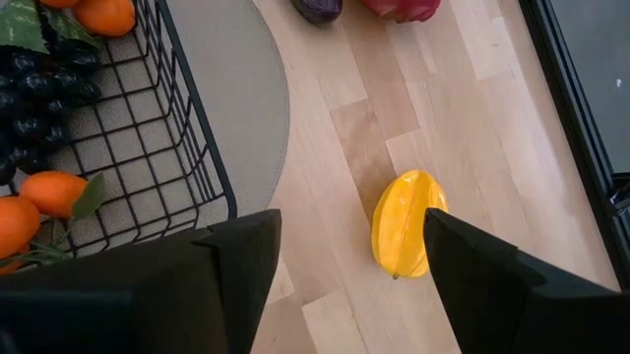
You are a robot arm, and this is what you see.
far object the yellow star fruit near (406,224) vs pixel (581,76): Pixel (581,76)
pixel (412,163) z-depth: 13.5 in
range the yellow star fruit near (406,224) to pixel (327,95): 5.8 in
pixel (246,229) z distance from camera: 3.4 in
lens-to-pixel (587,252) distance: 15.6 in
